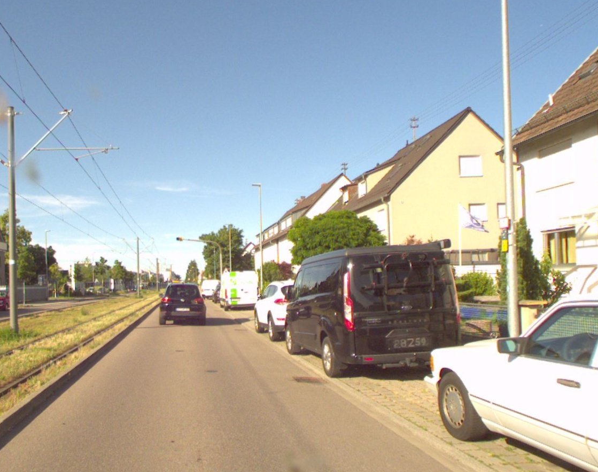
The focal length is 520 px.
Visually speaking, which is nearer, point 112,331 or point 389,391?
point 389,391

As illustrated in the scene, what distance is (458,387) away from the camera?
5367 mm

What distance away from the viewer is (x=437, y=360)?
5.80m

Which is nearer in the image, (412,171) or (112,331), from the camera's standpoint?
(112,331)

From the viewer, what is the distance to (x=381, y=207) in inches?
1305

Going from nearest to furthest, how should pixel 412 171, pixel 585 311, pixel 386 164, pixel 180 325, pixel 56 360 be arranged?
pixel 585 311, pixel 56 360, pixel 180 325, pixel 412 171, pixel 386 164

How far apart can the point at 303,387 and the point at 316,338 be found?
1675 mm

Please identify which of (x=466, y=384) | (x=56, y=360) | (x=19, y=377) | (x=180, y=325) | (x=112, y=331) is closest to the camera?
(x=466, y=384)

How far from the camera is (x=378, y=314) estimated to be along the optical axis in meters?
8.16

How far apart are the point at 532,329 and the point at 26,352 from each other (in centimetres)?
1043

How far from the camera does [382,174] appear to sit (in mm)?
37737

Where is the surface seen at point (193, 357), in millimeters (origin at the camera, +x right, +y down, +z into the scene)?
(-2275, 2555, 10679)

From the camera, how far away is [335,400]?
23.3 feet

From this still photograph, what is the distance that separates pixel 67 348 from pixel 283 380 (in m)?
6.55

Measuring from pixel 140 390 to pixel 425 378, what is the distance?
383cm

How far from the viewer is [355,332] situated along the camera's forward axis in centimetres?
807

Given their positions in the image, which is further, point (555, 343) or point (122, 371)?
point (122, 371)

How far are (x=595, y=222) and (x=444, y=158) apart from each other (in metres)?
15.2

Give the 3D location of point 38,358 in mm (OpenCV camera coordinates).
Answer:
(-5557, 2557, 10001)

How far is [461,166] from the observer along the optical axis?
1287 inches

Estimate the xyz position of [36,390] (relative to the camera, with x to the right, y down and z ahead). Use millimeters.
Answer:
(-3532, 2051, 6275)

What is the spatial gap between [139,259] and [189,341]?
47832 mm

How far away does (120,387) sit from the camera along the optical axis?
732 centimetres
